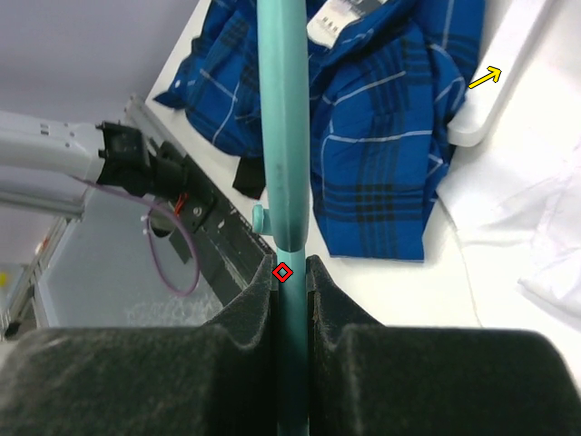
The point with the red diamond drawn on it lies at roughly eleven centimetres from the camera.
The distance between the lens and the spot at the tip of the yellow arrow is thirty-three centimetres.
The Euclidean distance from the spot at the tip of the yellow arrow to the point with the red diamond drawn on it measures thirty-three centimetres.
